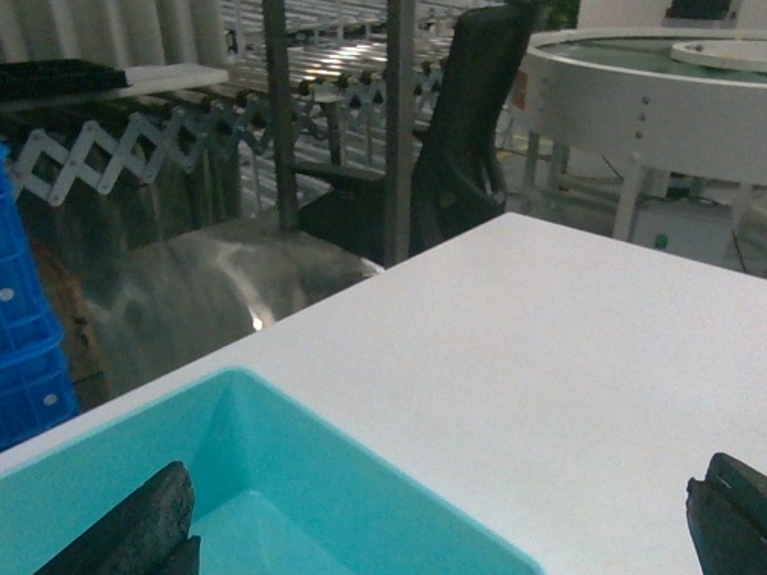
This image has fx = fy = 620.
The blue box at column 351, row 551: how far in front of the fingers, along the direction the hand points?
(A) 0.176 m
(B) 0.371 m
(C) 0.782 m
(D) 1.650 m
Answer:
A
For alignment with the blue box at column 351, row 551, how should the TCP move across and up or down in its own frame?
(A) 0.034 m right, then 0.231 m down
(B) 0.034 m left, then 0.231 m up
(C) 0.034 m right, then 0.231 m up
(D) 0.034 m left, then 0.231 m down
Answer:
D
